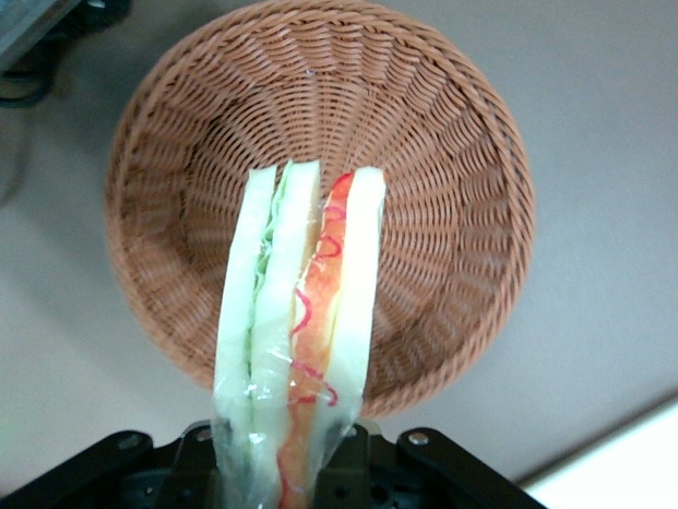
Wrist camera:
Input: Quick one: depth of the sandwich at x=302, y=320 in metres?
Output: 0.112 m.
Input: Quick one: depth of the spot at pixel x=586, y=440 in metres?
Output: 0.374 m.
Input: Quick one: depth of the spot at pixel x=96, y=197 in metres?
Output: 0.350 m.
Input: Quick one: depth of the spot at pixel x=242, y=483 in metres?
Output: 0.102 m.
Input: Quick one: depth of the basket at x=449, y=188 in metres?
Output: 0.313 m.
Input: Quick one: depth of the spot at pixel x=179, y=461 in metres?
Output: 0.100 m.
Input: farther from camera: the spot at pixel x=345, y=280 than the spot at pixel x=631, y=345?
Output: No.
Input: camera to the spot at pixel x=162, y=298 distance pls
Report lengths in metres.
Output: 0.324 m.
